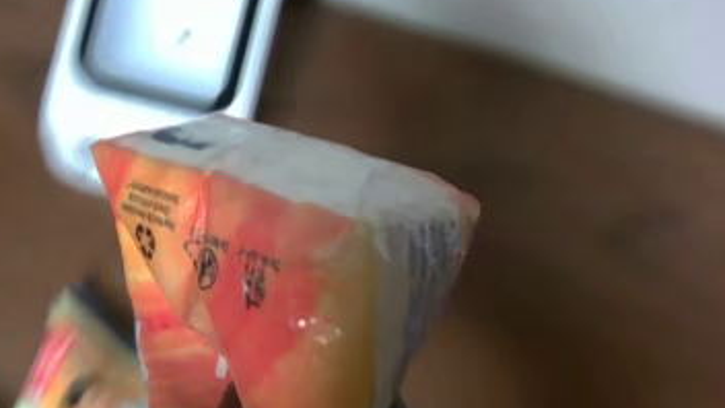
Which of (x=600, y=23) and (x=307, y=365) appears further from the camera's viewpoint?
(x=600, y=23)

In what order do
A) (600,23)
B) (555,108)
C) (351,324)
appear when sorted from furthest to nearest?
(555,108) > (600,23) > (351,324)

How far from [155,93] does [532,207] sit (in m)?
0.211

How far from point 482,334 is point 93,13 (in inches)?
9.48

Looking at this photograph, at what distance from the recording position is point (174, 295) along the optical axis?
0.266 feet

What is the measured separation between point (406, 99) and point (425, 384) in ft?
0.507

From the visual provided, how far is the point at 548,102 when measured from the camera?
0.400m

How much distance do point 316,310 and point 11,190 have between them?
30.2 cm

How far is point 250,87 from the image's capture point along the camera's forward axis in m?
0.283

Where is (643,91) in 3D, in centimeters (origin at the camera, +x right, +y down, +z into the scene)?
(16.5, -6.7, 41.4)

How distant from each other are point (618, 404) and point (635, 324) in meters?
0.043

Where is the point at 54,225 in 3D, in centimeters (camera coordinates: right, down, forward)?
(-15.3, 1.1, 31.7)

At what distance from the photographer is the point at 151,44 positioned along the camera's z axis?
0.280 meters

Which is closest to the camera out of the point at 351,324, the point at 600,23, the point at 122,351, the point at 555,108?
the point at 351,324

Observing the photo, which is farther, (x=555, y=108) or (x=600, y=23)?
(x=555, y=108)

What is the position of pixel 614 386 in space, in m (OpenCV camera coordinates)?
(0.126, 0.092, 0.354)

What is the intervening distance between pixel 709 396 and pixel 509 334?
0.109 m

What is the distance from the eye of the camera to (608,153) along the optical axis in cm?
39.7

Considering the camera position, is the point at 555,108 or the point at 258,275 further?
the point at 555,108

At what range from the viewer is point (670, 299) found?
376 millimetres

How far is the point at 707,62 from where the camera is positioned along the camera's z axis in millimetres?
373

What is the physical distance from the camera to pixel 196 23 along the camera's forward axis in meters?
0.282

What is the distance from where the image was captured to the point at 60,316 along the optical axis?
0.277 meters
